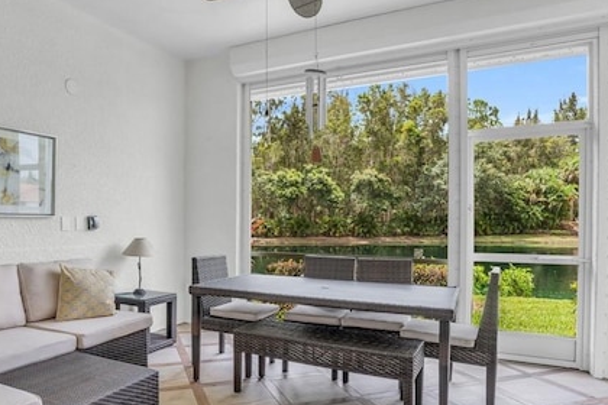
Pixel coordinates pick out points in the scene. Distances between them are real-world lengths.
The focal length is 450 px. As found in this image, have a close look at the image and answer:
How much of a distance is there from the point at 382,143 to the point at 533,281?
1.78m

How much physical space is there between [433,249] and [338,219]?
0.96 metres

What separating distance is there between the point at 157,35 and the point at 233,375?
3.28 meters

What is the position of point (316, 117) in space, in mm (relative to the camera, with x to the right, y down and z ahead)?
(63, -524, 2914)

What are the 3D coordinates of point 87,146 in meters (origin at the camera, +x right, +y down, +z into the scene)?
(-1.95, -0.50, 3.90)

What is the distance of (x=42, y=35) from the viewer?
11.4ft

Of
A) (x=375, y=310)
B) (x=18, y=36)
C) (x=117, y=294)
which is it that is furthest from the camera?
(x=117, y=294)

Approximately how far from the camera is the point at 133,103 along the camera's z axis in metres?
4.43

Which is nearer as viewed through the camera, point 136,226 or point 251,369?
point 251,369

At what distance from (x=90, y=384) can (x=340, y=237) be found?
3.02 m

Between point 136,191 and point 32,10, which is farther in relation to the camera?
point 136,191

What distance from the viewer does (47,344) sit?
247cm

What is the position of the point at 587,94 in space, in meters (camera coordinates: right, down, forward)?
(2.23, -0.84, 4.01)

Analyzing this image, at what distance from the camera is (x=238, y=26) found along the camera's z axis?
433cm

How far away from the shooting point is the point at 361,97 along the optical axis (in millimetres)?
4708

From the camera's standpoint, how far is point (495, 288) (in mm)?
2868

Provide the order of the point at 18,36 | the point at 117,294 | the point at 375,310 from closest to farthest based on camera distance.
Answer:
the point at 375,310 < the point at 18,36 < the point at 117,294

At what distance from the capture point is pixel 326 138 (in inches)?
188

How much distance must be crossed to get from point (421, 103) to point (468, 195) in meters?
0.97

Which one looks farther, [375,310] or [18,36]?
[18,36]

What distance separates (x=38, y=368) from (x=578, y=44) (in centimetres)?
457

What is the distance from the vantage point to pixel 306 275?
3.83 meters

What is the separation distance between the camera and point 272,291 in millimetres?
3082
